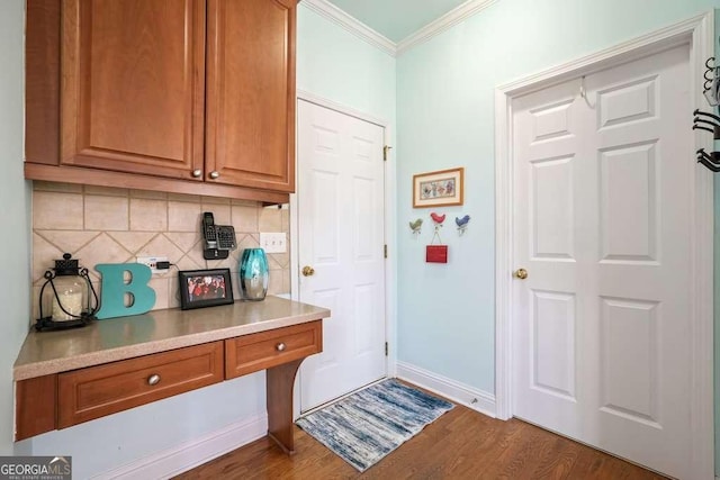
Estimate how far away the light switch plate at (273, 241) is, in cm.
194.8
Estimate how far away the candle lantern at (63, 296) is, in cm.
124.6
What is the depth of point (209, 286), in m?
1.609
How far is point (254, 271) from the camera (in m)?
1.739
